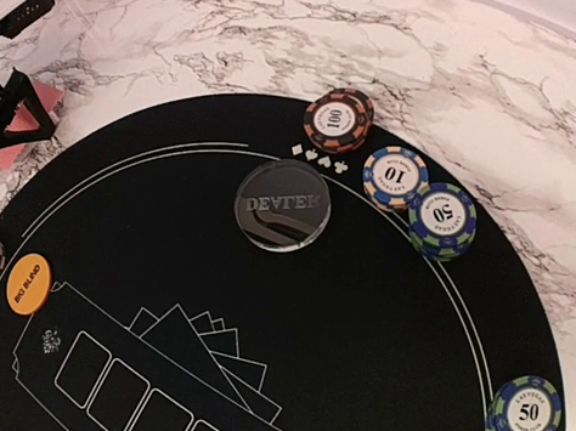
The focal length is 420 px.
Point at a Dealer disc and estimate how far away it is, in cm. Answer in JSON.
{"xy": [282, 207], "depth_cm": 25.7}
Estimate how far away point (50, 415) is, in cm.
25.4
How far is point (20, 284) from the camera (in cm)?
28.5
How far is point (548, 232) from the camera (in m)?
0.23
